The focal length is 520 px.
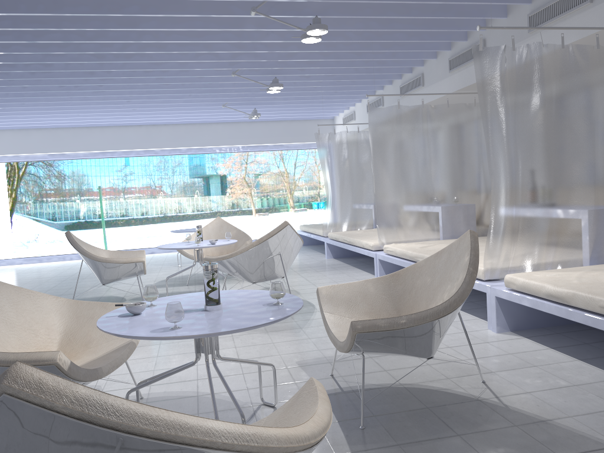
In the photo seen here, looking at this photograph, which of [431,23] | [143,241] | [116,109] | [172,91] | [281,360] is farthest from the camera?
[143,241]

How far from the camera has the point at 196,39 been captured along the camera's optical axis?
486 cm

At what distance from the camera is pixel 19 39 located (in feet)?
15.0

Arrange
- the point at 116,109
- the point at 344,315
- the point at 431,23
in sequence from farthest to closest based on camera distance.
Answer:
the point at 116,109 > the point at 431,23 > the point at 344,315

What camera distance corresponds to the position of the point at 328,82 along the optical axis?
7.28 meters

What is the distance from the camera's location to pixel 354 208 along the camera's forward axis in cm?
781

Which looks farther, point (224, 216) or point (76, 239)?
point (224, 216)

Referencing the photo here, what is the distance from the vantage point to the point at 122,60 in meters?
5.40

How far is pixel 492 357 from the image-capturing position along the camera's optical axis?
293 centimetres

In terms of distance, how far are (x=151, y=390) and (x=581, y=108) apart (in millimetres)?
3210

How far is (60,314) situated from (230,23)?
3.00 m

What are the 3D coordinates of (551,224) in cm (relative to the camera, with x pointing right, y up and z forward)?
(166, 1, 349)

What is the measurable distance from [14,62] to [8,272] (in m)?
4.46

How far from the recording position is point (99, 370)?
216 cm

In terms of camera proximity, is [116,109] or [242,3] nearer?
[242,3]

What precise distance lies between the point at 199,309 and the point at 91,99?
242 inches

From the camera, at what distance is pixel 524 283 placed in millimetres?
3084

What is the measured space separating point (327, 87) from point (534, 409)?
6117 millimetres

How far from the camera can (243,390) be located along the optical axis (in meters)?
2.67

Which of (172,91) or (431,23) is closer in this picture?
(431,23)

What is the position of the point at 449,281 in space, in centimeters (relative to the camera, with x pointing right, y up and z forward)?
(70, -26, 249)

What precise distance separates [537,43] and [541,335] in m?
1.87

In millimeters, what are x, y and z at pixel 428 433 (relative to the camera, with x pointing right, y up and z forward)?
(504, -824, 2084)
